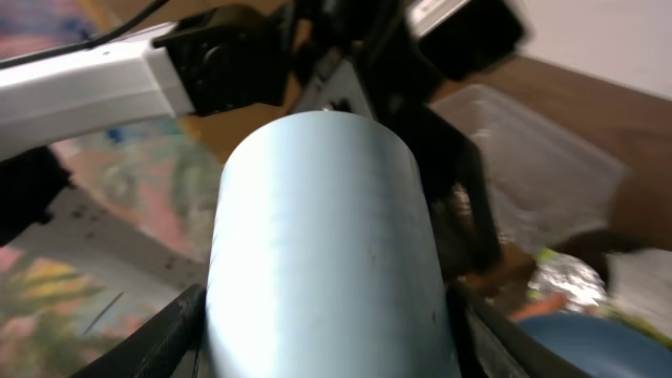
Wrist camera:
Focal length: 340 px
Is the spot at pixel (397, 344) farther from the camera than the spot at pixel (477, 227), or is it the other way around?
spot at pixel (477, 227)

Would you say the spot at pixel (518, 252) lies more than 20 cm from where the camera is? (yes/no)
Yes

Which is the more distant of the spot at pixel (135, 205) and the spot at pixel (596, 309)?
spot at pixel (135, 205)

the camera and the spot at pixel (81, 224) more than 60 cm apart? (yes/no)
No

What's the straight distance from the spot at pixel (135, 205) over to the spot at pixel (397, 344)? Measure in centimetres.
105.1

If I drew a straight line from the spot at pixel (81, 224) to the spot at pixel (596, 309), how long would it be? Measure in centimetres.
54.1

